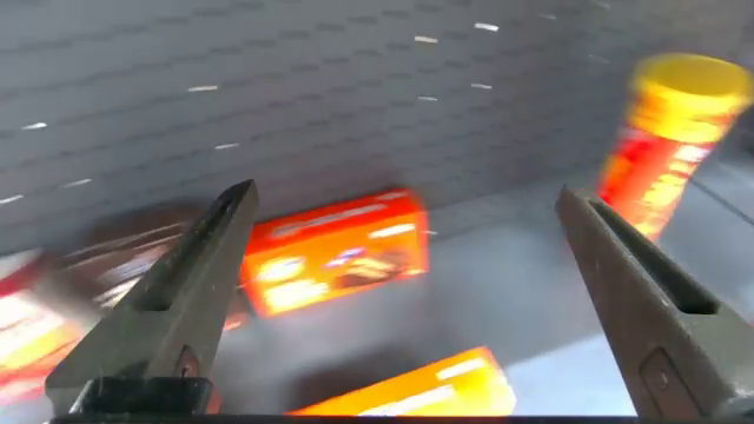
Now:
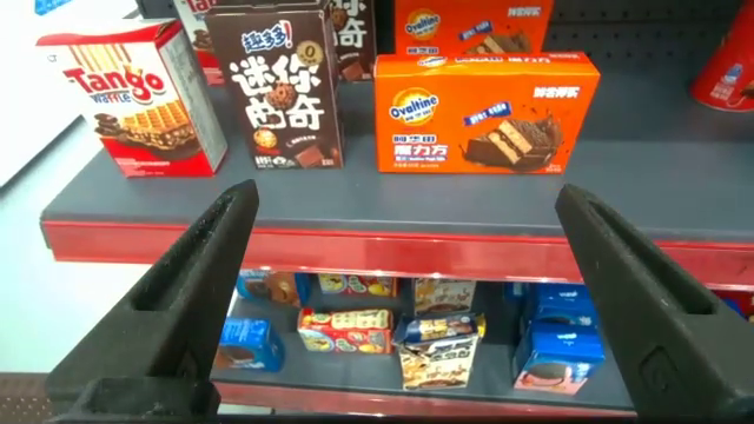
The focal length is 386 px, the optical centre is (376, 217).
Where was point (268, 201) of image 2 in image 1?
out of view
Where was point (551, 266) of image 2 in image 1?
out of view
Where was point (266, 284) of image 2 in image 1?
out of view
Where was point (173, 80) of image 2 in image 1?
out of view
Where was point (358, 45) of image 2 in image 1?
hidden
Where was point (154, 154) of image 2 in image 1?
out of view
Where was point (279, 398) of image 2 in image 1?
out of view
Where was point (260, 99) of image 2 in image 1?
out of view
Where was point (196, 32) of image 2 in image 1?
out of view
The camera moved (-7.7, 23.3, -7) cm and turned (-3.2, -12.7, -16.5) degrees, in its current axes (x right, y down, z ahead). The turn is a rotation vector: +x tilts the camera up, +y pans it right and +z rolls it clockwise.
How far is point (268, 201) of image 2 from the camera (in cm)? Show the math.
In image 1: out of view, so can't triangulate
Depth by eye ≈ 35.2 cm
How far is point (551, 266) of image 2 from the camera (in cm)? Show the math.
In image 1: out of view, so can't triangulate
Depth by eye ≈ 32.0 cm
